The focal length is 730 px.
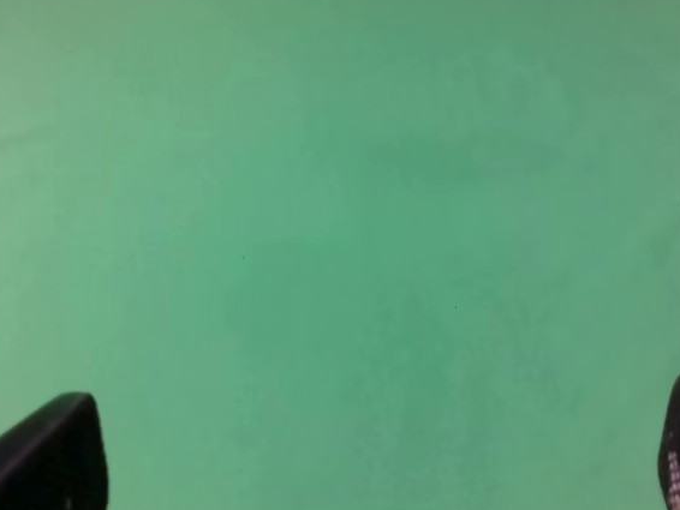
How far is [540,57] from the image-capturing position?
0.48 m

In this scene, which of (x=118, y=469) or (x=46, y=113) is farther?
(x=46, y=113)

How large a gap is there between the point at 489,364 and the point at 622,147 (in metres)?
0.17

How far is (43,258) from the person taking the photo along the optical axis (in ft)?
1.29

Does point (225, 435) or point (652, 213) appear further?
point (652, 213)

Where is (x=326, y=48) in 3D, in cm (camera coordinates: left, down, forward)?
(0.9, -13.6, 48.0)

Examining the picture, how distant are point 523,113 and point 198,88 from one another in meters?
0.20

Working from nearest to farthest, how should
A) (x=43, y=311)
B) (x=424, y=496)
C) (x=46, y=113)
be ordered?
(x=424, y=496), (x=43, y=311), (x=46, y=113)

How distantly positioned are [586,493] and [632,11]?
33.7cm

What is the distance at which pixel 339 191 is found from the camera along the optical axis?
1.381 feet

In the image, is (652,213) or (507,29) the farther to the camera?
(507,29)

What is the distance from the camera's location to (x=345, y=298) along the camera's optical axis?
15.15 inches

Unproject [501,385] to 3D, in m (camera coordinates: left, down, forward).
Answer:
(-0.080, 0.065, 0.362)

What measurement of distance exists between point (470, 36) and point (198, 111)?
7.37 inches

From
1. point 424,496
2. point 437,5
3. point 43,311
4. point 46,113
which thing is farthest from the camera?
point 437,5

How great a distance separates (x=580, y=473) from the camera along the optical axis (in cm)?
34.1

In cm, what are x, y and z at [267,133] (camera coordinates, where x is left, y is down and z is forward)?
(4.4, -7.3, 44.1)

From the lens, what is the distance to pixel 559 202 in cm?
42.1

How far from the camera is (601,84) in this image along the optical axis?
0.47m

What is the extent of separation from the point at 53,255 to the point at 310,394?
0.16 metres

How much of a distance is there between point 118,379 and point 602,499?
0.766 feet

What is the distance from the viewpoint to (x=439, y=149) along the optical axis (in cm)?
43.9

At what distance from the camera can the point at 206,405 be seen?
13.89 inches
